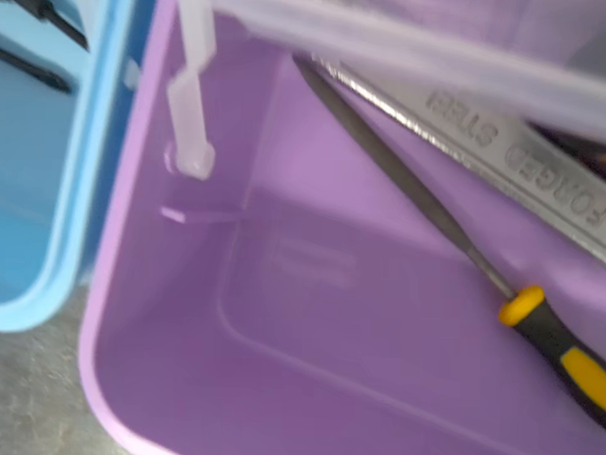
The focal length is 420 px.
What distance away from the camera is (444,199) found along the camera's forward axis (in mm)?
153

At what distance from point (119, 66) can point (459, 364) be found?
14.3 centimetres

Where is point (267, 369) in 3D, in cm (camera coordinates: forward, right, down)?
(15.7, -1.4, 5.1)

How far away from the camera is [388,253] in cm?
15.7

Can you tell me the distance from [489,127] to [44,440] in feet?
0.750

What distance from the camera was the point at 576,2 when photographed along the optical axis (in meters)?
0.144

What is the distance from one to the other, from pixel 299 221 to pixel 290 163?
0.021m

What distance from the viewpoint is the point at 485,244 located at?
0.151 metres

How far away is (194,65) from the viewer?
10.2 centimetres

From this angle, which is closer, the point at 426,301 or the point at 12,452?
the point at 426,301

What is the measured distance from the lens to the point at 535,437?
0.151m

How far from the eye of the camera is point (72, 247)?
107 millimetres

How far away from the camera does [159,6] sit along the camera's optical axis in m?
0.095

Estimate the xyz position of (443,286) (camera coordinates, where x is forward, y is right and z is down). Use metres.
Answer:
(0.155, 0.052, 0.021)

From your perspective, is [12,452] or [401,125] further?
[12,452]

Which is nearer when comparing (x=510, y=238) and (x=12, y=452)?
(x=510, y=238)

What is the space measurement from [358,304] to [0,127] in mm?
167

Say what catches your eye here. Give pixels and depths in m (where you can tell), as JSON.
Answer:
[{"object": "open purple toolbox", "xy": [255, 365], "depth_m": 0.156}, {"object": "clear tray", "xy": [512, 56]}, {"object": "silver adjustable wrench", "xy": [561, 192], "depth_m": 0.146}]
